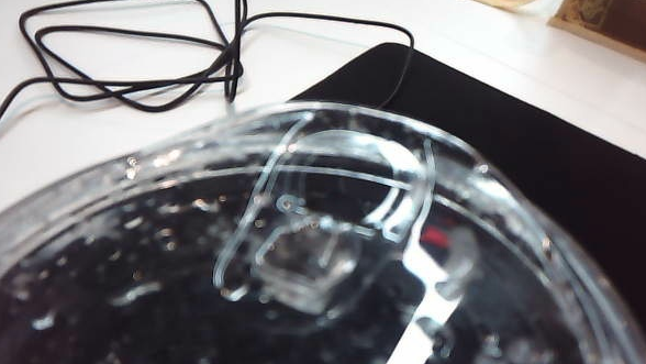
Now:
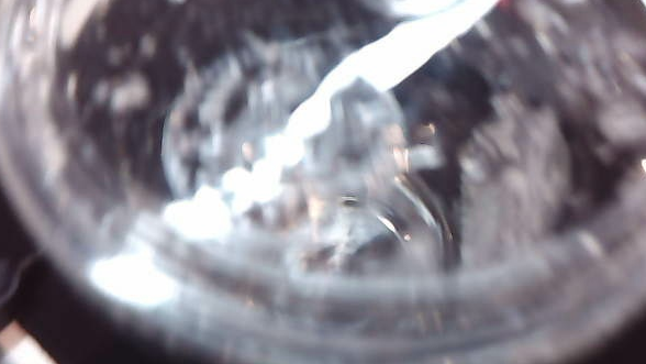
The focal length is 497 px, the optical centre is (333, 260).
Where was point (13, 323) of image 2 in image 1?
out of view
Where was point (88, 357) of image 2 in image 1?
out of view
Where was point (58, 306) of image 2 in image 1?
out of view
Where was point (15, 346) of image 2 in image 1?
out of view
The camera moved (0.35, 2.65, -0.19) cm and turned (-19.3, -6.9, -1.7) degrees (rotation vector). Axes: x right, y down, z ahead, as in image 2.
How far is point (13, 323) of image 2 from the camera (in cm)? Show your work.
Same point in image 1: out of view, so can't triangulate
Depth ≈ 15.3 cm
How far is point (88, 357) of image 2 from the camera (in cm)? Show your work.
Same point in image 1: out of view, so can't triangulate
Depth ≈ 15.2 cm
